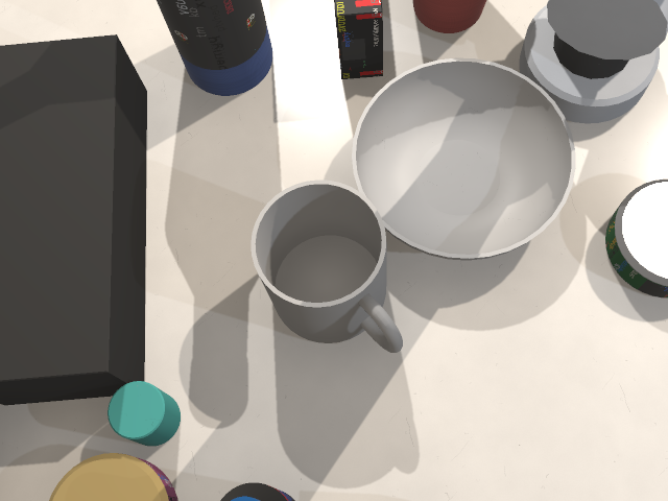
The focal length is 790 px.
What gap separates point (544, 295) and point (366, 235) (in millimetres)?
143

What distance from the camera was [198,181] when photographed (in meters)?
0.647

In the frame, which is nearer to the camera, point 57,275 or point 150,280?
point 57,275

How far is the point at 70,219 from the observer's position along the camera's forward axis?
55.1cm

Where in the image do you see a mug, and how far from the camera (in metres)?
[325,263], 0.612 metres

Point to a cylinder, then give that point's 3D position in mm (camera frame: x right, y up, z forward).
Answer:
[143,413], at (-129, -111, 539)

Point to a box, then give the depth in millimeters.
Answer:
(53, 225), 551 millimeters

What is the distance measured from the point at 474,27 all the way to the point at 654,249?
0.815 feet

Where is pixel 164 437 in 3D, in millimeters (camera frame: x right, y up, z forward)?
(-120, -133, 564)

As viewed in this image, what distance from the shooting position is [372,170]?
0.618 metres

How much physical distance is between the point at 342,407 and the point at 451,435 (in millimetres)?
81

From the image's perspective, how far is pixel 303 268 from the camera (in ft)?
2.007

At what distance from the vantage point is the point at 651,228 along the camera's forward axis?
1.879ft

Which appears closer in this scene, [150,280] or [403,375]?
[403,375]

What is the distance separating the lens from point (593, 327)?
0.586 metres

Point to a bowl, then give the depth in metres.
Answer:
(463, 158), 0.635 metres

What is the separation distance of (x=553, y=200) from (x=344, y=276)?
16.7 centimetres

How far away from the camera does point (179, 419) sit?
1.893 ft

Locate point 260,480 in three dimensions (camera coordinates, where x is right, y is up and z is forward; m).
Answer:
(-0.052, -0.164, 0.564)

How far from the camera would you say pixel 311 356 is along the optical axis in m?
0.592
